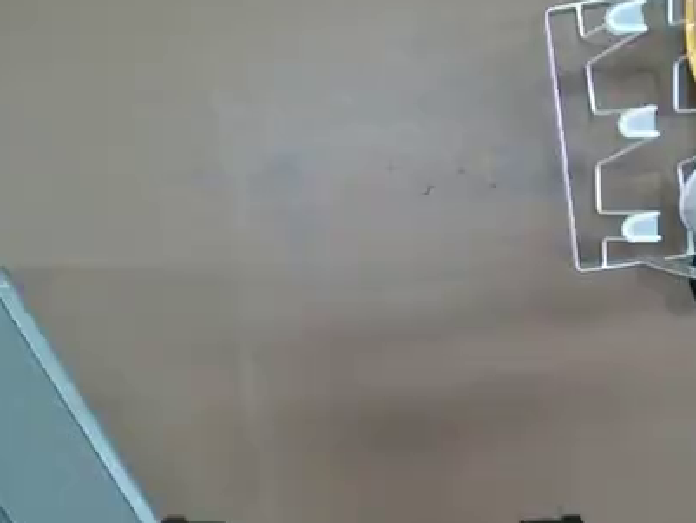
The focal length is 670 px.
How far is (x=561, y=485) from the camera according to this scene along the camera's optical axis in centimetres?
61.5

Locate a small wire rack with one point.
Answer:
[639,124]

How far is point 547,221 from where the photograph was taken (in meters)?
0.59

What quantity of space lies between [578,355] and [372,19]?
1.150ft

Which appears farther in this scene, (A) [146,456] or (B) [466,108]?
(A) [146,456]

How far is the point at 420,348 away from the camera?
61.7 cm

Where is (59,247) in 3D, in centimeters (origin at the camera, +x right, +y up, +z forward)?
(-26.0, 1.1, 64.1)

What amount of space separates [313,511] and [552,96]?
17.54 inches

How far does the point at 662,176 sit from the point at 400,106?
24.1 cm

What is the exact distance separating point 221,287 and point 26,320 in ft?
0.59

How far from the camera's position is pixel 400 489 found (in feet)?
2.07

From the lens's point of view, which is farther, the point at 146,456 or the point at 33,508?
the point at 146,456

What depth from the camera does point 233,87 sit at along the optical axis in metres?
0.61

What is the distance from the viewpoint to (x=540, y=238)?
597 millimetres

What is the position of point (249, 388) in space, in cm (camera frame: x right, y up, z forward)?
(-9.2, -11.9, 63.5)

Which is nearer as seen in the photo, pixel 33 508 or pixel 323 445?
pixel 33 508

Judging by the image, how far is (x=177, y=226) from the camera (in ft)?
2.06

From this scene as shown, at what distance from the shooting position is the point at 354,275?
0.62 meters
